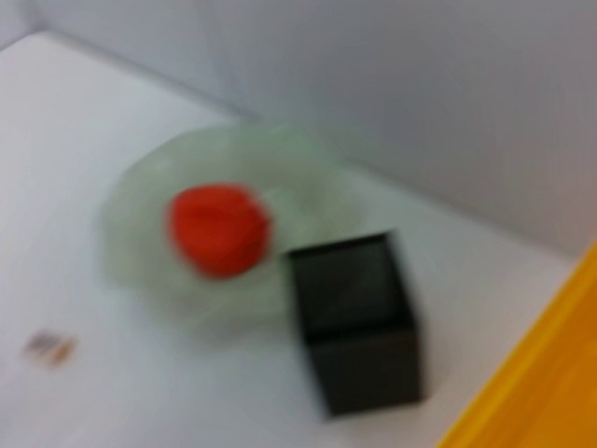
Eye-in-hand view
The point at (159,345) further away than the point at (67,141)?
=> No
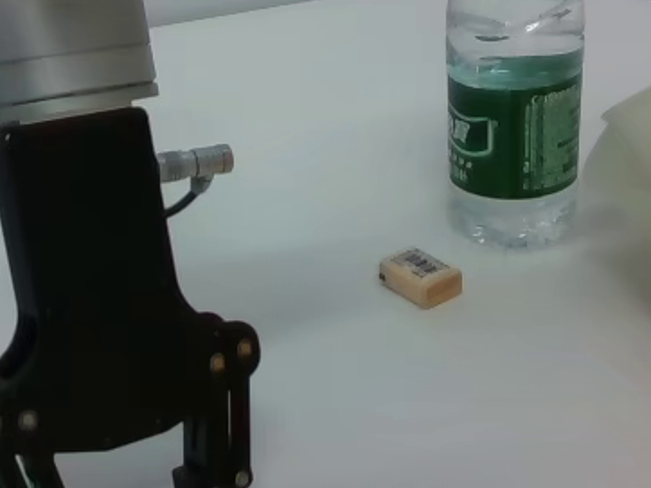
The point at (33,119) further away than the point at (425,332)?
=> No
